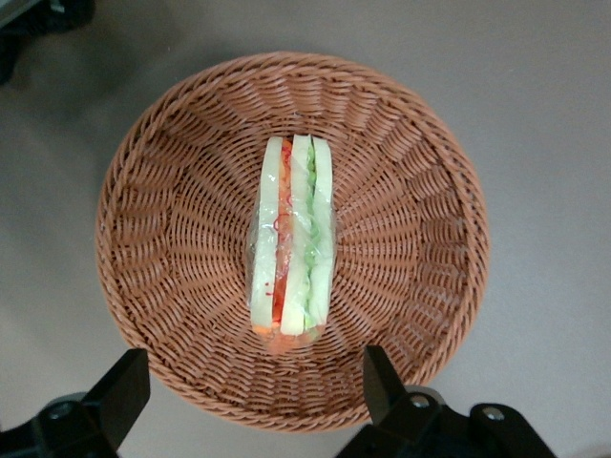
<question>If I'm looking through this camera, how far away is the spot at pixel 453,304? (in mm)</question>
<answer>280 mm</answer>
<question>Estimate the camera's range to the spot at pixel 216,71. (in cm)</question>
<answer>24.5 cm</answer>
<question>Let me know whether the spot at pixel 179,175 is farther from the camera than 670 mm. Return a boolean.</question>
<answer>False</answer>
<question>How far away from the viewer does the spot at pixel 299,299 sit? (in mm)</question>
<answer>208 mm</answer>
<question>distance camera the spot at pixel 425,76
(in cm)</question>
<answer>29.5 cm</answer>
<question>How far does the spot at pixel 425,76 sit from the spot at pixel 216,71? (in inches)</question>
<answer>6.5 in</answer>
